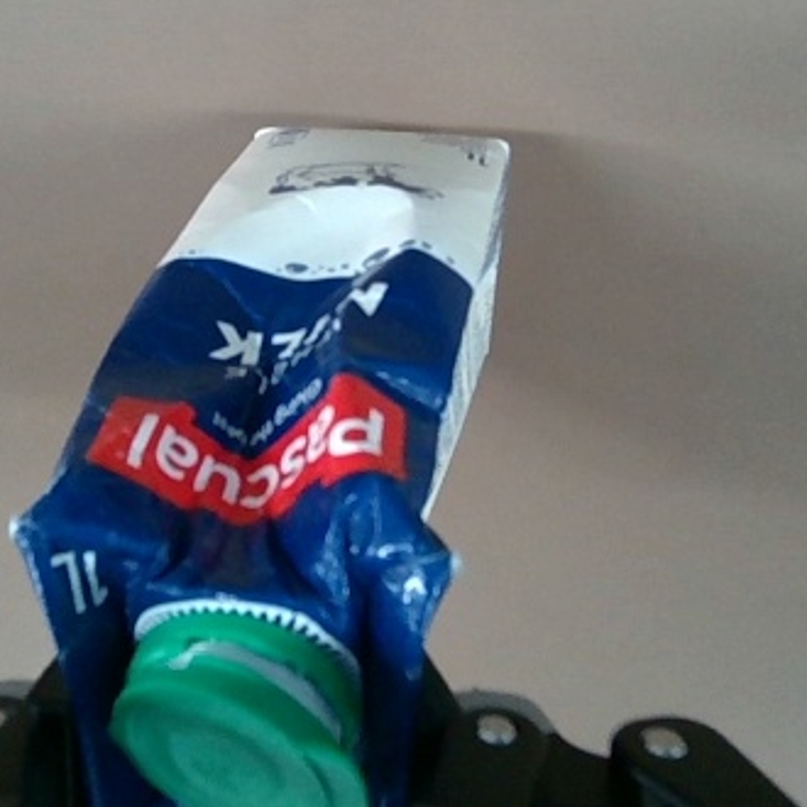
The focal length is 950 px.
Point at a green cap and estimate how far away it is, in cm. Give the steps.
Pixel: (235, 712)
Edges: (127, 680), (358, 766)
Span in the image = sqrt((358 - 127)^2 + (766 - 680)^2) = 246 px
True span ≈ 3.0 cm
Depth = focal length * true span / span in the image = 950 * 3.0 / 246 = 11.6 cm
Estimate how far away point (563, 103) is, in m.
0.314
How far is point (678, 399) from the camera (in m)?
0.347
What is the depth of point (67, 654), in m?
0.125
